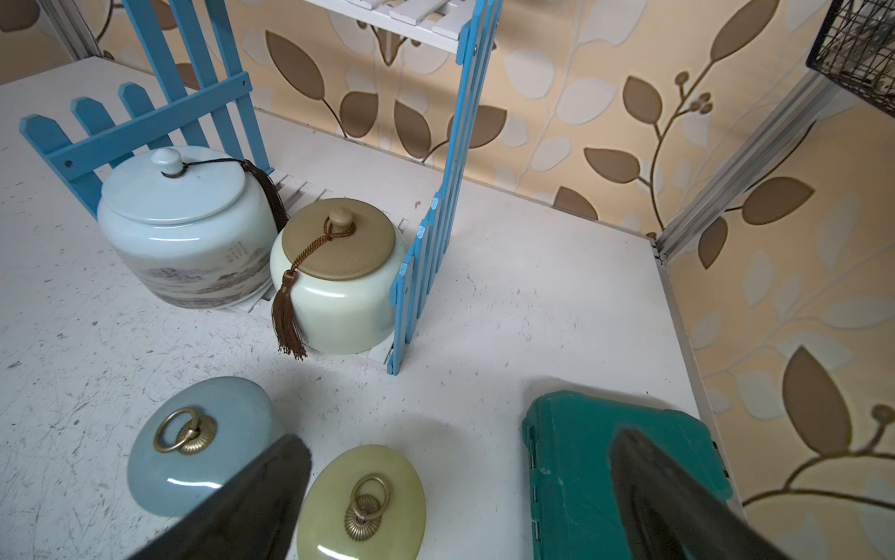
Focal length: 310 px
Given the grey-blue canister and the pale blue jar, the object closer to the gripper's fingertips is the grey-blue canister.
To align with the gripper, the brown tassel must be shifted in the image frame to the right.
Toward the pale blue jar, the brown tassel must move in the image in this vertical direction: up.
